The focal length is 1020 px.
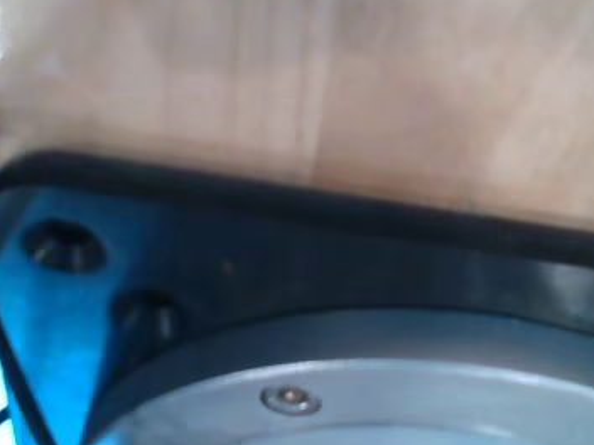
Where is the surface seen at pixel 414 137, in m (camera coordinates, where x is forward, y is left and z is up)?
(0.126, -0.014, 0.011)

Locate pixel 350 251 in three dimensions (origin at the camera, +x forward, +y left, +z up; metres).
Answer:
(0.135, -0.007, -0.004)

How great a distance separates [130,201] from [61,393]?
5.4 centimetres

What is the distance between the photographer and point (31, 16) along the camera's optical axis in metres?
0.119

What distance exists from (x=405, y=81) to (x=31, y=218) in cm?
5.4

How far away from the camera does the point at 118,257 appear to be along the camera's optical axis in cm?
14.2

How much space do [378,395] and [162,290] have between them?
0.034m

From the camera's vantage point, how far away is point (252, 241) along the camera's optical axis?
136 mm

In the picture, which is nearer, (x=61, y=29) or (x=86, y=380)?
(x=61, y=29)

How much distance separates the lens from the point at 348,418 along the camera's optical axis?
148 mm

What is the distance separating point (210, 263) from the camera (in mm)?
141

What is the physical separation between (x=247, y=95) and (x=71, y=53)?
0.071 feet

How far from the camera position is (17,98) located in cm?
12.9

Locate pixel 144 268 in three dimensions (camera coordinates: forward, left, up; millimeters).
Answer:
(143, 21, -6)

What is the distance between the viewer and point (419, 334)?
13.9 centimetres

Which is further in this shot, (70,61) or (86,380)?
(86,380)

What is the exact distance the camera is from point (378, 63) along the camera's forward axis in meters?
0.118

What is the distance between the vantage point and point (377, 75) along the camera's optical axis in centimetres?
11.9

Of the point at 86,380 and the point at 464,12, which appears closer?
the point at 464,12
